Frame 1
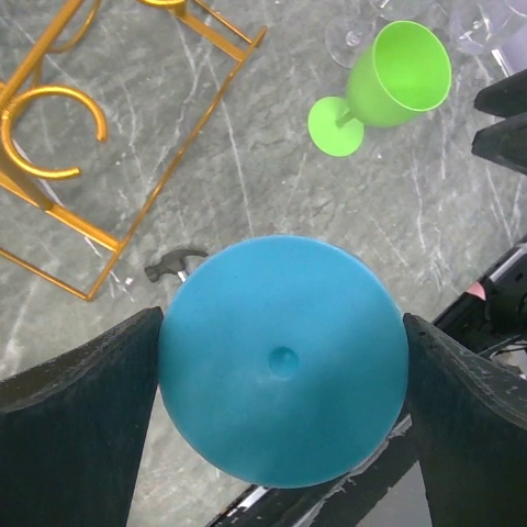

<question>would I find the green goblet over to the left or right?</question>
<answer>right</answer>
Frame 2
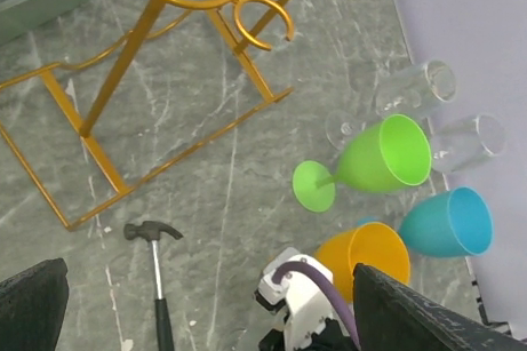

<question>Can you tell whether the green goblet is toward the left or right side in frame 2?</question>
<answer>right</answer>
